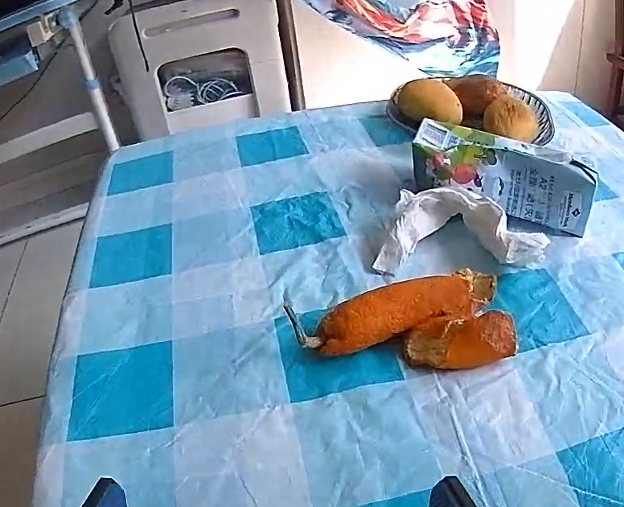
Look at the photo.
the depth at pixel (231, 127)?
It's roughly 455 mm from the lens.
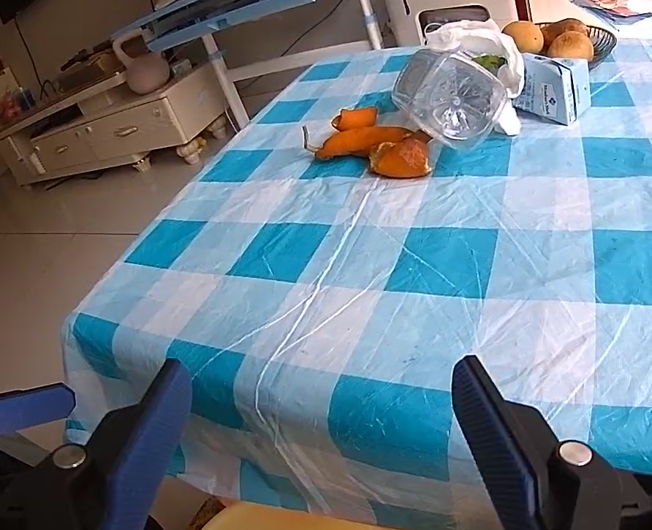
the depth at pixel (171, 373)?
It's roughly 106 mm from the lens.
